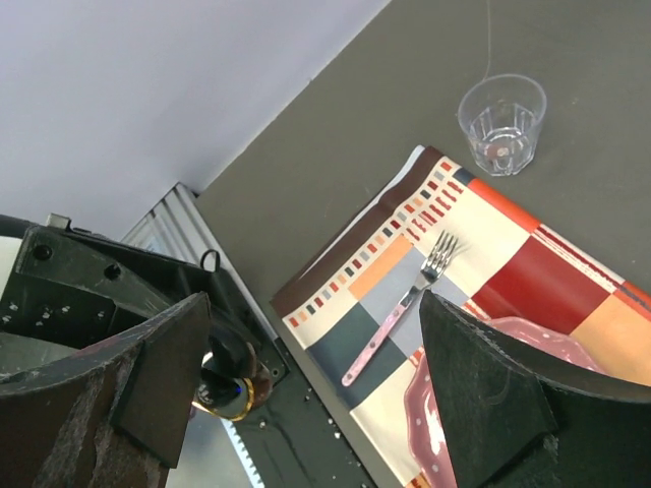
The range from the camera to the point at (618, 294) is 375 mm.
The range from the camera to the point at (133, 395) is 87 mm.
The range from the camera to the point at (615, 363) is 367 mm.
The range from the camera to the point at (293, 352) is 515 mm.
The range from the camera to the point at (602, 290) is 383 mm.
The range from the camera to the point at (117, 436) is 80 mm.
